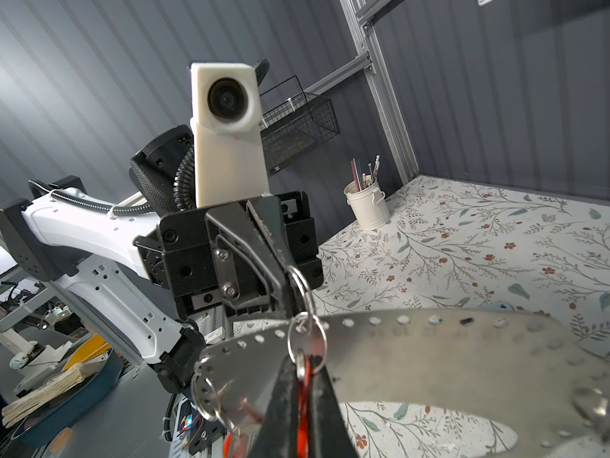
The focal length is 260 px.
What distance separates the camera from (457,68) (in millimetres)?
559

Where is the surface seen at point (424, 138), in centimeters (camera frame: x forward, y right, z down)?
(76.5, 36.0, -25.6)

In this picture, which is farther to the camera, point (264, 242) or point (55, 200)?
point (55, 200)

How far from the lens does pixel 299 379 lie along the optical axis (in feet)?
0.27

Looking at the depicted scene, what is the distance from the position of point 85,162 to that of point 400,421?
806mm

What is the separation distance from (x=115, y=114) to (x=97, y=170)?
135mm

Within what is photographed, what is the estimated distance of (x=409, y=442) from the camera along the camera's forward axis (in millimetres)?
313

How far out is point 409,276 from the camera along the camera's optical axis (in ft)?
1.70

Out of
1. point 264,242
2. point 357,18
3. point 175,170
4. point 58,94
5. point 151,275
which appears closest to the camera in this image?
point 264,242

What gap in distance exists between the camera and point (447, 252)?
51.4cm

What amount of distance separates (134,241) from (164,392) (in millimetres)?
490

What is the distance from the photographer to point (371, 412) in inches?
14.13

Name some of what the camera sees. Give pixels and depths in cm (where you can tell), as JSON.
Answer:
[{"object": "small rings", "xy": [305, 321]}, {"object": "keyring", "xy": [304, 292]}, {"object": "key", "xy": [302, 420], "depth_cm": 6.8}]

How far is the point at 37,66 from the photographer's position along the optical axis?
1.785 feet

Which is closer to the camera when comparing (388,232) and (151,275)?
(151,275)

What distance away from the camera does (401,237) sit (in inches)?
24.77

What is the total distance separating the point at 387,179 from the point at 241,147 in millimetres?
797

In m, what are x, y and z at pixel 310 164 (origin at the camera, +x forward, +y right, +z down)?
(0.784, 0.017, -0.186)
